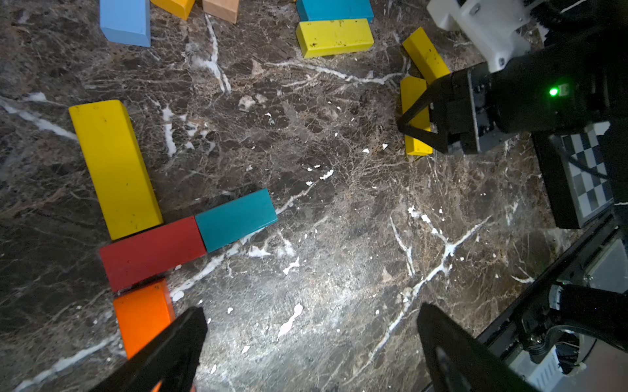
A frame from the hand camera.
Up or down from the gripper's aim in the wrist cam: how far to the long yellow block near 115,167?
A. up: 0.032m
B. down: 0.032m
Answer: A.
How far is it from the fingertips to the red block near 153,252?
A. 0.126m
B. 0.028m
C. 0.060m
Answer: A.
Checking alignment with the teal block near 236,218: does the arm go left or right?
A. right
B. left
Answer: B.
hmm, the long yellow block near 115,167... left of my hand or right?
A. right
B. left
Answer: B.
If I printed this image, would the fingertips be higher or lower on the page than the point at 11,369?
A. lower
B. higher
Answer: B.
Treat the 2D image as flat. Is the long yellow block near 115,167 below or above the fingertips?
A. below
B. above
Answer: B.
